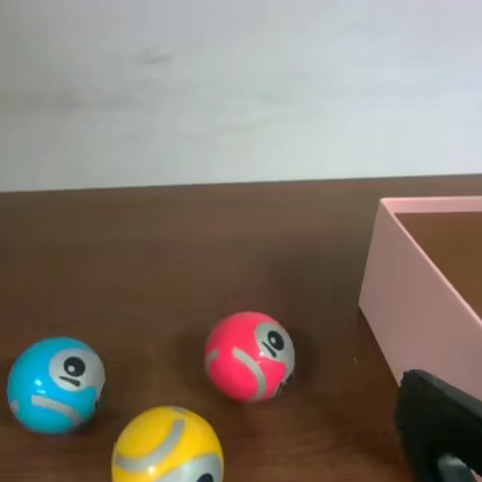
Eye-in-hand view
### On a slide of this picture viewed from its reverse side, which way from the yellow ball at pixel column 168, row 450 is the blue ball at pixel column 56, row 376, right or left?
Right

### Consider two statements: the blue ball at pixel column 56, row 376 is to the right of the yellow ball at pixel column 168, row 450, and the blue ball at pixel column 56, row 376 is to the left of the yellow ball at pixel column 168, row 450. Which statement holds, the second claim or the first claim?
The second claim

